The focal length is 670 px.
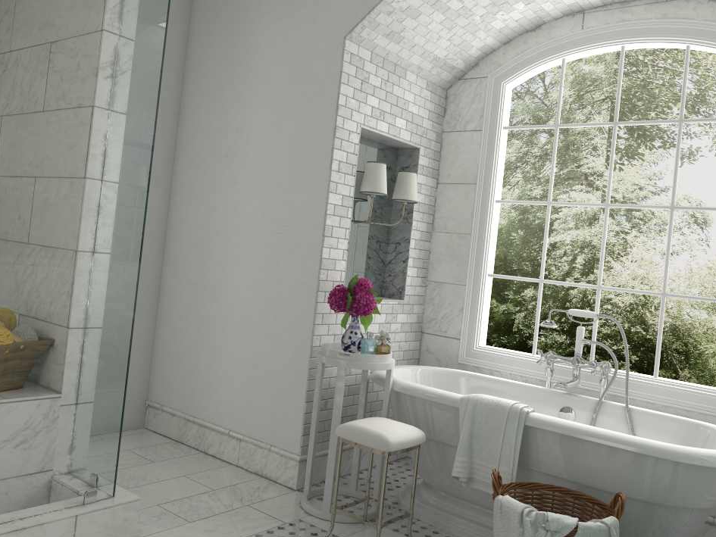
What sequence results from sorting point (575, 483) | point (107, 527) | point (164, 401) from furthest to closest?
point (164, 401) > point (575, 483) > point (107, 527)

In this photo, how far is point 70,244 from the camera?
286 centimetres

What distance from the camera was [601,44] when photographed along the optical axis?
14.0 feet

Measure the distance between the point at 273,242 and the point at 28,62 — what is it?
194cm

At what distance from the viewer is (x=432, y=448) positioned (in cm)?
378

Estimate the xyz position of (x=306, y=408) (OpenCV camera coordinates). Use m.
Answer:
(-0.31, 0.84, 4.06)

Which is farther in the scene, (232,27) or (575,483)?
(232,27)

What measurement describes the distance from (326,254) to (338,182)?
1.48 ft

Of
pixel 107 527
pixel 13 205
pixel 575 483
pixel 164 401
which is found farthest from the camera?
pixel 164 401

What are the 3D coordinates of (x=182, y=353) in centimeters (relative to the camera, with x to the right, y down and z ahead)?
(-125, 60, 479)

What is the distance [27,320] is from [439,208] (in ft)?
9.93

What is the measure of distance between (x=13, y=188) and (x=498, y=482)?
234 centimetres

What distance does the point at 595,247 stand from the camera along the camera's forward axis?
9.33m

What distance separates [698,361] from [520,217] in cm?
307

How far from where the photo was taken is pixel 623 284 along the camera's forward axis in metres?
9.08

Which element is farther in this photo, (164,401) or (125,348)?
(164,401)

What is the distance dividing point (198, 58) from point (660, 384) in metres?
3.79

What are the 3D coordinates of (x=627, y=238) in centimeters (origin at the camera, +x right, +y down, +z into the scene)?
(363, -40, 907)

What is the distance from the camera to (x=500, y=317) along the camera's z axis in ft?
33.3

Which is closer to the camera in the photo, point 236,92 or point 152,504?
point 152,504

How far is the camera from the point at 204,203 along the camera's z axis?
4.74 m

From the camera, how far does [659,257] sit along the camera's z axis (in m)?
8.82

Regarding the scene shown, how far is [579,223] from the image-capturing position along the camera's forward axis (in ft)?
31.1
